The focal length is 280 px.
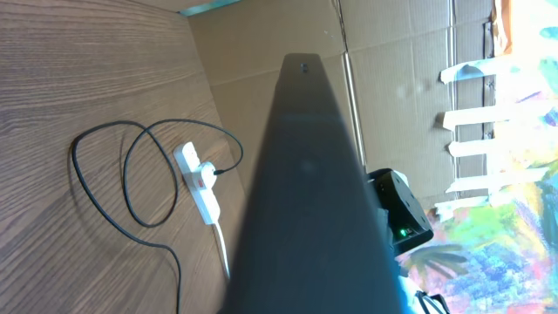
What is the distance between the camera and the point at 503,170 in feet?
3.178

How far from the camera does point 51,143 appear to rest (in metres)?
0.340

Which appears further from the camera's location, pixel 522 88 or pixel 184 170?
pixel 522 88

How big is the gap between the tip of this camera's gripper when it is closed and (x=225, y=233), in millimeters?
743

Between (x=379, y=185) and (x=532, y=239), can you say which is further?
(x=532, y=239)

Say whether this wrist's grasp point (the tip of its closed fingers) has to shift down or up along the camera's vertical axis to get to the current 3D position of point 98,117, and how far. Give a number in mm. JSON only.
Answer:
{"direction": "up", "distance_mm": 94}

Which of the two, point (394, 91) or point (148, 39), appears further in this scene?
point (394, 91)

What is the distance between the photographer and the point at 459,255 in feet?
3.668

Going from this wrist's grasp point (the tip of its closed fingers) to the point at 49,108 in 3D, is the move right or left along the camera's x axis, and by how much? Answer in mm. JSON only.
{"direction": "left", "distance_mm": 284}

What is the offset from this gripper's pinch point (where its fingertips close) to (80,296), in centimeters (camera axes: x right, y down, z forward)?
(-23.7, 13.2, 23.9)

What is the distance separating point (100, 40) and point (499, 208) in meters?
1.291

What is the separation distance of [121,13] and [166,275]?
0.494m

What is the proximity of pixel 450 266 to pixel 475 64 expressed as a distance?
0.788 m

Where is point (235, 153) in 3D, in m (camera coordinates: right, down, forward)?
(-0.156, -0.017, 1.005)

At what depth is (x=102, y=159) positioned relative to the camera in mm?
413

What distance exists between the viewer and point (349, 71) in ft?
2.875

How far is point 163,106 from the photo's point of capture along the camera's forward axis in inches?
24.12

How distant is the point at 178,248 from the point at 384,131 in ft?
2.362

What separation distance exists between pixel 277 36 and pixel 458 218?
921mm

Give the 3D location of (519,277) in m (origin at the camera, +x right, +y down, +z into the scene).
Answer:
(0.968, 0.485, 1.133)

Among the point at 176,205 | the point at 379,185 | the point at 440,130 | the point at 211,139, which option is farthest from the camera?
the point at 440,130

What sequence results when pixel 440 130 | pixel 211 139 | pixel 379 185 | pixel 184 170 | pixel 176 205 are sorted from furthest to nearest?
pixel 440 130 → pixel 211 139 → pixel 184 170 → pixel 176 205 → pixel 379 185

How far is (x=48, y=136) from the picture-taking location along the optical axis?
13.28 inches

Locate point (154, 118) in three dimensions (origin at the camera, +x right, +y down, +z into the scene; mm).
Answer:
(-252, -80, 569)

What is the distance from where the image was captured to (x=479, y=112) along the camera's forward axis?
0.899 metres

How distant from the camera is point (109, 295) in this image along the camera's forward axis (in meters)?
0.374

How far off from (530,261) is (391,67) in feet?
3.168
